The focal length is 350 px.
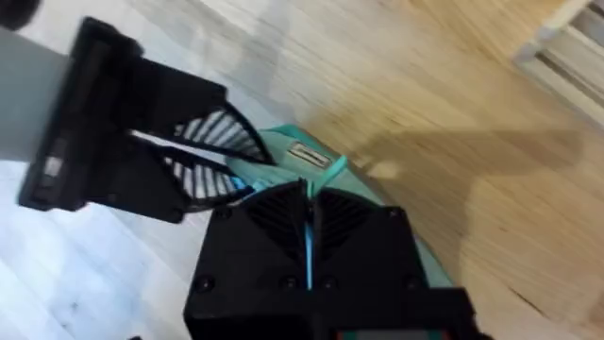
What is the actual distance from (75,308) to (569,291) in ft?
1.525

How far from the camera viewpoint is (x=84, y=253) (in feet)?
1.217

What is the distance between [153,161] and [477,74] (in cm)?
24.9

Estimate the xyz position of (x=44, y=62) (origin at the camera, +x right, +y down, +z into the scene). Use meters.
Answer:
(-0.120, -0.047, 0.159)

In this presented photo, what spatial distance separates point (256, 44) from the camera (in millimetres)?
328

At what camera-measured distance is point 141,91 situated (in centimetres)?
19.1

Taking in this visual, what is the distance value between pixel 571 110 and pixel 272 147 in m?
0.227

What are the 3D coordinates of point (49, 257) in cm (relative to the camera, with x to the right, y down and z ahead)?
(-28.5, 10.2, 38.3)

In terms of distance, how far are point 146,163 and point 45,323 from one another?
32.6cm

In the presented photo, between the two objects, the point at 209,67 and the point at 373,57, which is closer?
the point at 373,57

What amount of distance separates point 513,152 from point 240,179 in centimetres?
21.1

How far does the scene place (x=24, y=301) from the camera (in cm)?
39.1

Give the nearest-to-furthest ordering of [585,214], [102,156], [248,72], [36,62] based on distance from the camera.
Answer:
[36,62], [102,156], [585,214], [248,72]

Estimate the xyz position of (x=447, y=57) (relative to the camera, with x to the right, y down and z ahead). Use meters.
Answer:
(0.116, -0.089, 0.284)

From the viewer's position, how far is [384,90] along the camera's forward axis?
0.296m

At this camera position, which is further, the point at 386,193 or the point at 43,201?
the point at 386,193

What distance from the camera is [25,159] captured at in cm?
16.8

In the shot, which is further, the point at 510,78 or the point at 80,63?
the point at 510,78

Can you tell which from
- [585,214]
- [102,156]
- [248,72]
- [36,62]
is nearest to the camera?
[36,62]

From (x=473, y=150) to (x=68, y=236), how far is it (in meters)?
0.416

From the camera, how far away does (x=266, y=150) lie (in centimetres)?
23.5

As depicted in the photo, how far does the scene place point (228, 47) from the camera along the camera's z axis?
0.335m

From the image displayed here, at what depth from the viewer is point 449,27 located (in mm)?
284
